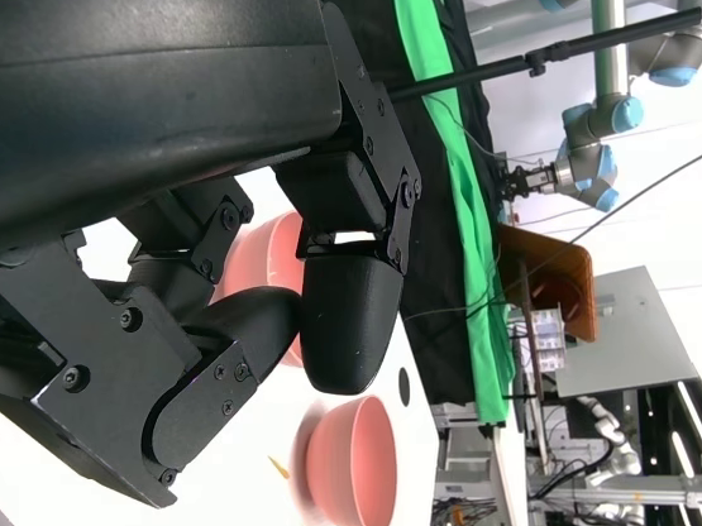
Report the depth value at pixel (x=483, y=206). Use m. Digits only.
1.159
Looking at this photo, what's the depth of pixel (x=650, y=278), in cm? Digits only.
169.5
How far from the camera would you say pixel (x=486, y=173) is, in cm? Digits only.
132.9
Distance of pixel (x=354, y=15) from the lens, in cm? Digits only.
84.1
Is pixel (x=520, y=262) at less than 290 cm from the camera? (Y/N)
Y.
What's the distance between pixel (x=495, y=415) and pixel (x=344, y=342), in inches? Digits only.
43.5
